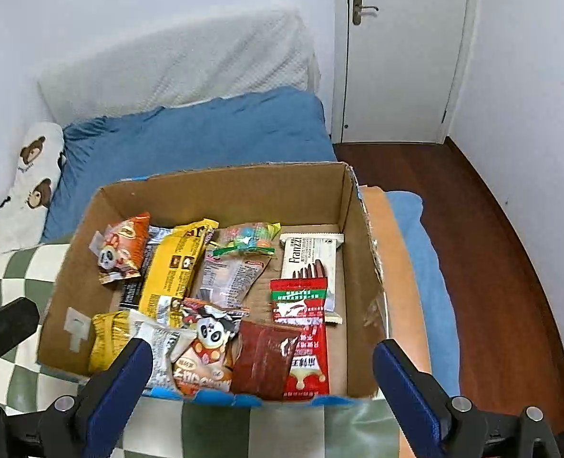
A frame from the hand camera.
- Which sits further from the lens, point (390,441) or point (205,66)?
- Point (205,66)
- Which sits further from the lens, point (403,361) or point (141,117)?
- Point (141,117)
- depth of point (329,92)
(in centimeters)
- Around 150 cm
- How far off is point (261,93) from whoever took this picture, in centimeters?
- Around 137 cm
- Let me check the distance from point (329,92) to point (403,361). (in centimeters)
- Around 164 cm
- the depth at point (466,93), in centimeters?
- Around 140 cm
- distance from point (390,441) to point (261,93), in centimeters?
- Around 147 cm
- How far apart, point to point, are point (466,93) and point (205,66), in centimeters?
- Around 150 cm
